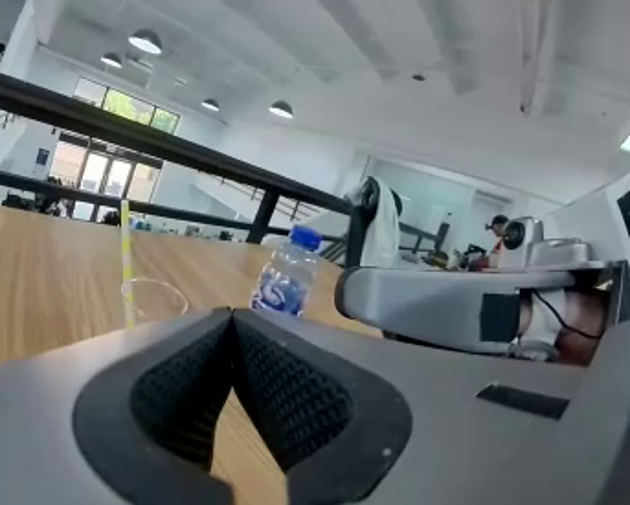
Question: What distance is the spot at pixel (180, 199) from the camera at? Reply in plain English.
Answer: About 6.86 m.

Question: Report the depth value at the spot at pixel (175, 83). Reply in plain English.
Answer: Around 5.85 m.

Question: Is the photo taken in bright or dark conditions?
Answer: Bright

Question: distance the cup at (157, 298) and the spot at pixel (241, 114)
Reply in plain English.
Answer: Around 7.69 m, point to point.

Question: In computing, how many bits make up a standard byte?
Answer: A standard byte is made up of eight bits.

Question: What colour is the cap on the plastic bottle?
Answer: The bottle's cap is blue.

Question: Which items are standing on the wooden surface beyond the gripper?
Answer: Plastic bottle, clear cup, straw

Question: Check: the cup at (157, 298) nearer than 0.66 m to camera? (yes/no)
Answer: Yes.

